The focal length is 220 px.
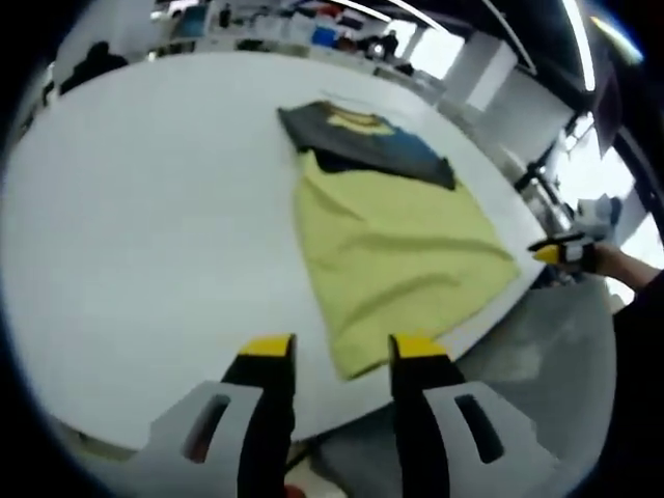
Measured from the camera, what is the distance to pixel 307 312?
153 millimetres

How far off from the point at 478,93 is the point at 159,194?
4746 mm

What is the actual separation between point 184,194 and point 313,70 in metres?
0.739

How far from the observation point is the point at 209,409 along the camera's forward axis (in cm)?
4.7

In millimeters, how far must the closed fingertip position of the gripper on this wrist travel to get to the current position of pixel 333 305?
36

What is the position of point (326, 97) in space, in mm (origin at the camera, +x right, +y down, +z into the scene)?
(-33, -349, 440)

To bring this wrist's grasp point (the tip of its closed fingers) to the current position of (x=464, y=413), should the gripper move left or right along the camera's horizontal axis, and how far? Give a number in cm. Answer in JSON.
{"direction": "right", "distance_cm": 4.4}

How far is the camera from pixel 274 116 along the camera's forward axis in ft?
0.992

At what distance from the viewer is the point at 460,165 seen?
485mm

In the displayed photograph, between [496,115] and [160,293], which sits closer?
[160,293]

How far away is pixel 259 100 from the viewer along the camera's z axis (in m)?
0.328

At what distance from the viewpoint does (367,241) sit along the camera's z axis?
20.5cm

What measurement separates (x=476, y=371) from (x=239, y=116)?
46.3 centimetres

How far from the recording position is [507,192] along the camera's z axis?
570 mm

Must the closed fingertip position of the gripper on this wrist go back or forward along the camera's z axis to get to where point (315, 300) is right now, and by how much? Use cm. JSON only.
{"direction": "forward", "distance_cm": 3.7}

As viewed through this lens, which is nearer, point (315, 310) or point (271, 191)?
point (315, 310)

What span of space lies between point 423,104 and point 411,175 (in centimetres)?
89.1

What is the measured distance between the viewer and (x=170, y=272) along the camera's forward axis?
127mm

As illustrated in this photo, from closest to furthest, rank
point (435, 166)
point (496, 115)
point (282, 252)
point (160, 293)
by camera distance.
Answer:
point (160, 293)
point (282, 252)
point (435, 166)
point (496, 115)

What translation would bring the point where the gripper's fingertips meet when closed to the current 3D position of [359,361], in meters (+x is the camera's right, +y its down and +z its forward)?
(0.016, 0.033, 0.017)

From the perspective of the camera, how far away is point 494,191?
19.50 inches

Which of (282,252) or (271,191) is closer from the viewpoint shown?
(282,252)

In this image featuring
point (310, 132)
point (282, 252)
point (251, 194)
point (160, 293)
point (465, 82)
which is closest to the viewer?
point (160, 293)

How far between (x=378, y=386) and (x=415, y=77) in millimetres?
3100

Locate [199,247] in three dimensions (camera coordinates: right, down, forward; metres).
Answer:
(-0.110, 0.003, 0.148)

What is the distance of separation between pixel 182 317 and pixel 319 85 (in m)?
0.612

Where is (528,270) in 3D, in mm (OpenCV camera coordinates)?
(392, 54, 333)
